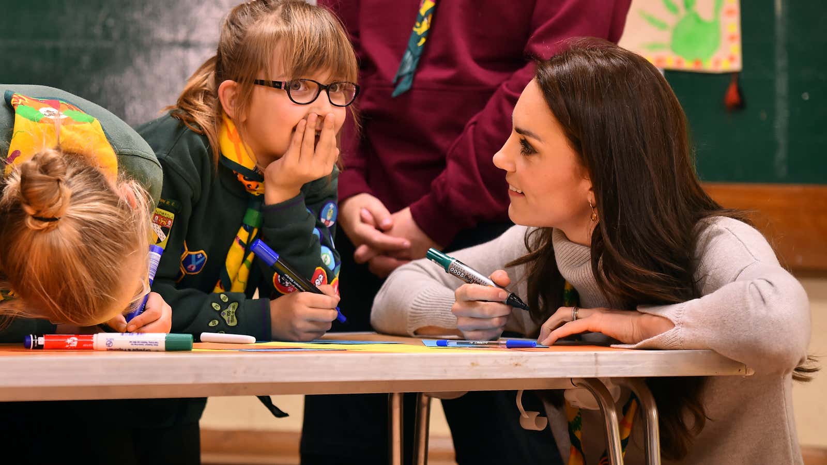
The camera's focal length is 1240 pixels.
How long is the black-framed glasses at (314, 89), as best you can tell in cm? Number only.
12

What's the z-distance of the yellow scarf at (253, 213) from the camera in cm? Number only.
146

